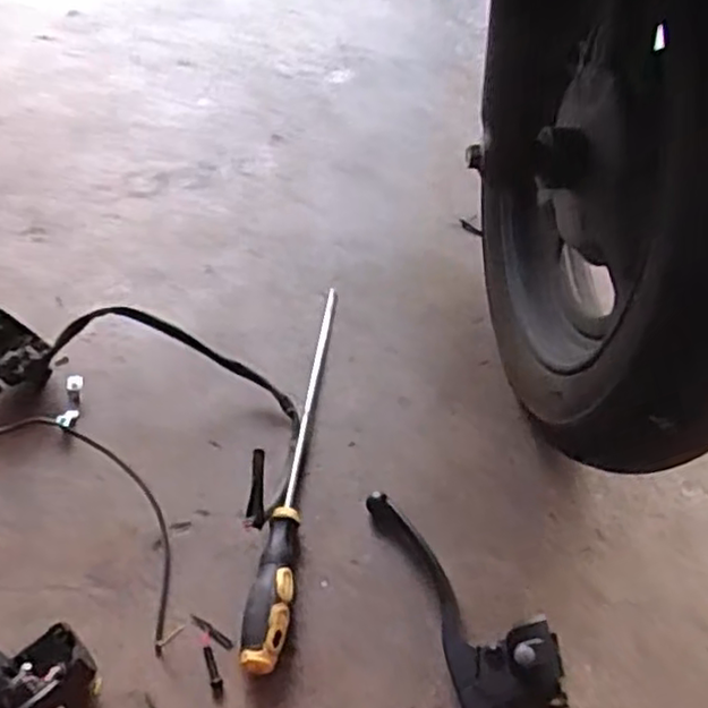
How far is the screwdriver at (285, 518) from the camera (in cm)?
57.4
